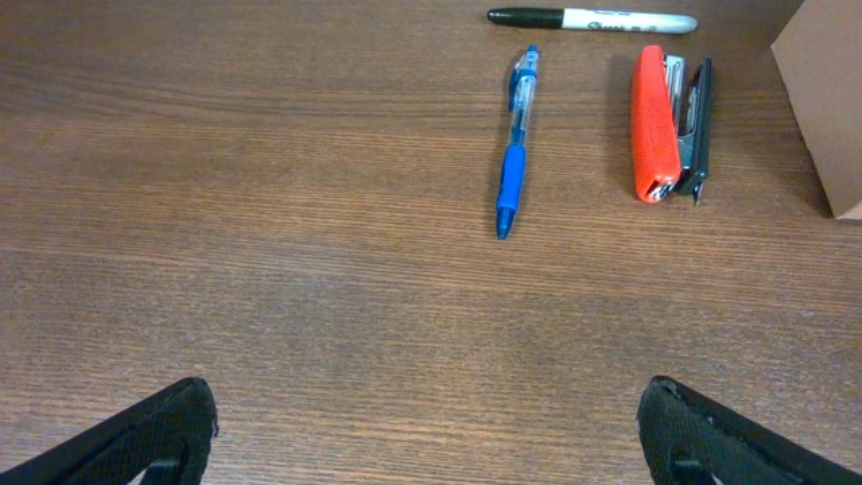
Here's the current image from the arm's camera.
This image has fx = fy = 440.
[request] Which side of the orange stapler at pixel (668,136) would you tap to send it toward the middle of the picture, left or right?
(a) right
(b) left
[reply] (a) right
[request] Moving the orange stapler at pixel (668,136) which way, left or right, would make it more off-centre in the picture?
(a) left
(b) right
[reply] (b) right
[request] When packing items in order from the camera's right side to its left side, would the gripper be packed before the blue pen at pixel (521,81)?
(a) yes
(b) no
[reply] (b) no
